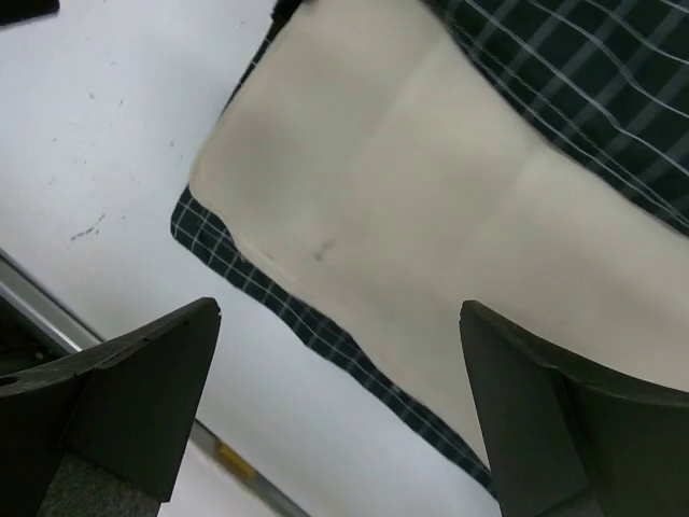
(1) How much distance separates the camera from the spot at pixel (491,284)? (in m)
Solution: 0.206
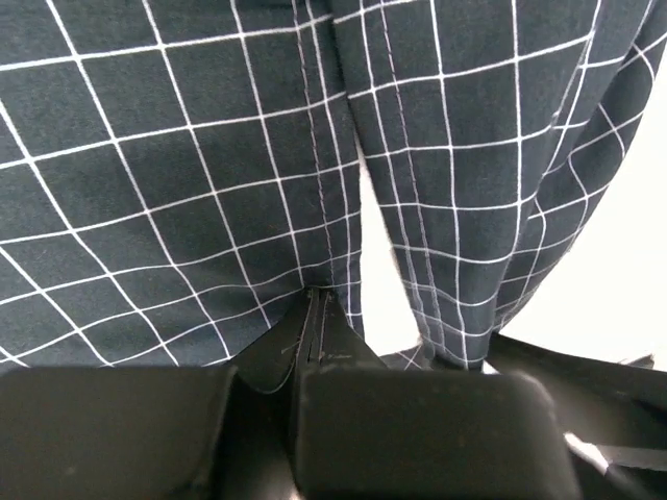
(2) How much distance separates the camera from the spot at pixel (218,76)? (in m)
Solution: 0.090
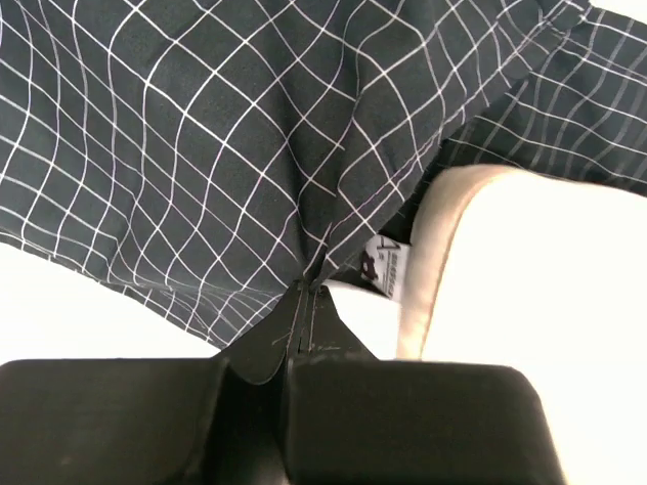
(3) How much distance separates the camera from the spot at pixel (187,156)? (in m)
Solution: 0.175
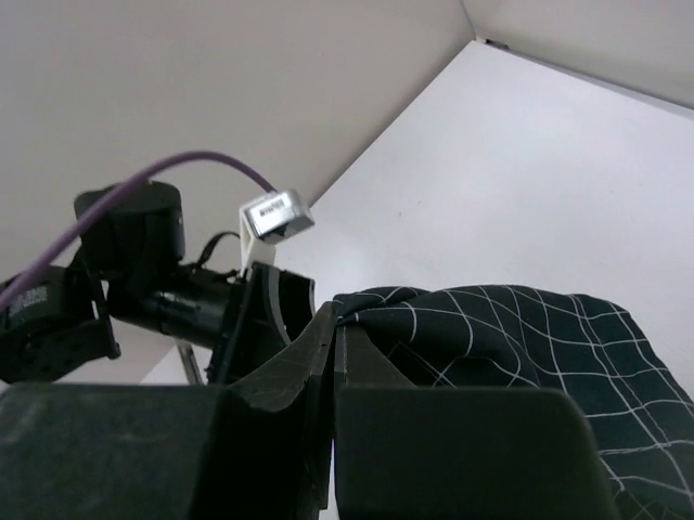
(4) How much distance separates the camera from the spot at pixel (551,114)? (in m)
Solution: 0.536
